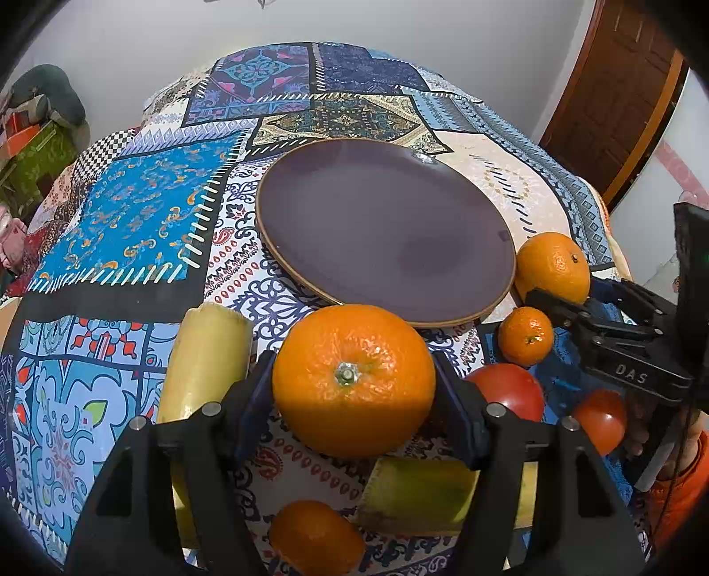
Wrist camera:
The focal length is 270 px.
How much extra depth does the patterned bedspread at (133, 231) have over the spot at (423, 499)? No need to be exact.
Roughly 8cm.
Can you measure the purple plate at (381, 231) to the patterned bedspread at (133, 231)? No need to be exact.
Roughly 19cm.
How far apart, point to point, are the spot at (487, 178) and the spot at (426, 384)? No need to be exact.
Roughly 24cm.
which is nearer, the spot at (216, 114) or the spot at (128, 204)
The spot at (128, 204).
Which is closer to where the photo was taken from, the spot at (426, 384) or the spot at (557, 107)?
The spot at (426, 384).
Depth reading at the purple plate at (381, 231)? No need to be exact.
Roughly 19cm.
